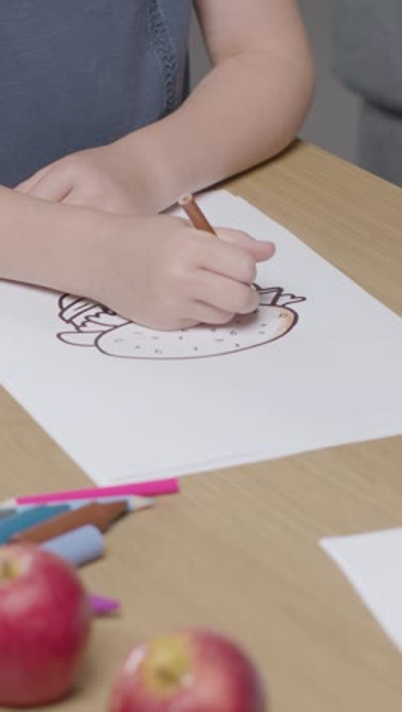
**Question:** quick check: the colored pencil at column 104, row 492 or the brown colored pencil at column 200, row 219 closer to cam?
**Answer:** The colored pencil.

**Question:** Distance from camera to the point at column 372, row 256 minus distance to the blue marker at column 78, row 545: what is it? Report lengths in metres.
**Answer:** 0.33 m.

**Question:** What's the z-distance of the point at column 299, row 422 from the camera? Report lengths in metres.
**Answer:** 1.24 m.

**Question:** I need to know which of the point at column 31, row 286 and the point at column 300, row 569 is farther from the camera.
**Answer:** The point at column 31, row 286.

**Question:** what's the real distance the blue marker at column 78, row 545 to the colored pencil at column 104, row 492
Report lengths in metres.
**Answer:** 0.06 m.

